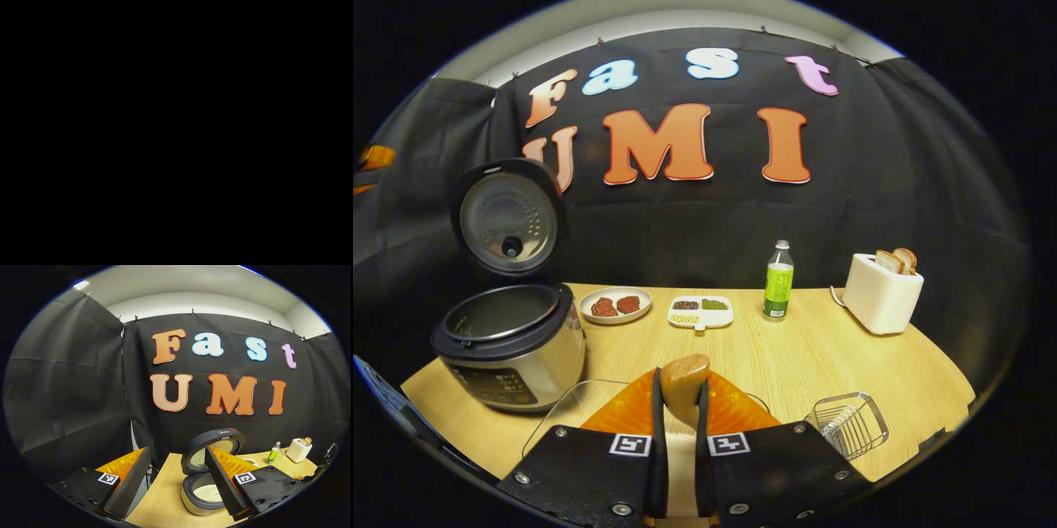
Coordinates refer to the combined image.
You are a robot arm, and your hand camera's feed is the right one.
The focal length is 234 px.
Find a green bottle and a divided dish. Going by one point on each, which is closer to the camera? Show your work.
Green bottle: at (778, 281), depth ≈ 49.0 cm
Divided dish: at (701, 311), depth ≈ 57.5 cm
Comparison: 49.0 < 57.5
Answer: green bottle
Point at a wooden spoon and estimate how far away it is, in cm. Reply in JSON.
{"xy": [682, 392], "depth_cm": 10.7}
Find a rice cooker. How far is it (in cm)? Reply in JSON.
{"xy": [510, 345], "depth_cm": 20.4}
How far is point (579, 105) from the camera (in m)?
0.631
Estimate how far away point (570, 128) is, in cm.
67.1
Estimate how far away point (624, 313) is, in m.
0.586
